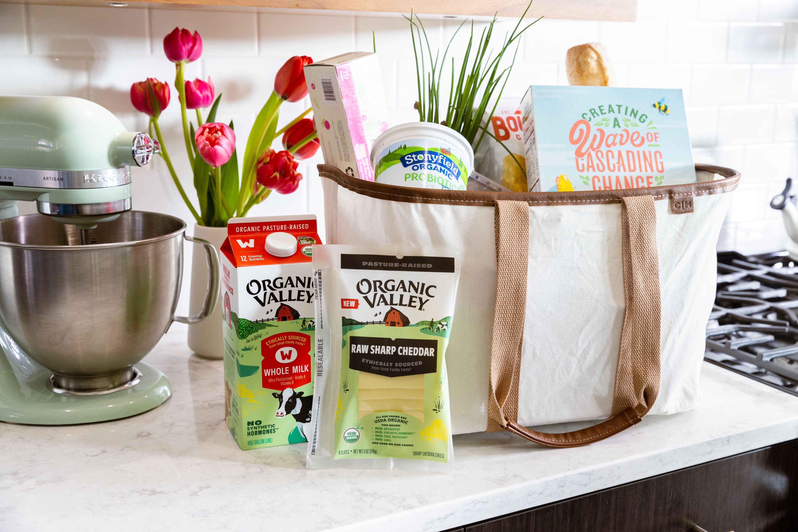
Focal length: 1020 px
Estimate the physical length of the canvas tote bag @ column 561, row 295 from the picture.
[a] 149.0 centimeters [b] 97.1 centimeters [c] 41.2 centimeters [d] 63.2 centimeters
c
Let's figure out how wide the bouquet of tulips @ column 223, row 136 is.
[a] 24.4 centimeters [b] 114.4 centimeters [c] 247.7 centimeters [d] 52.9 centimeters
a
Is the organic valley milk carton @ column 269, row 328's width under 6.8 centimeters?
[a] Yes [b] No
b
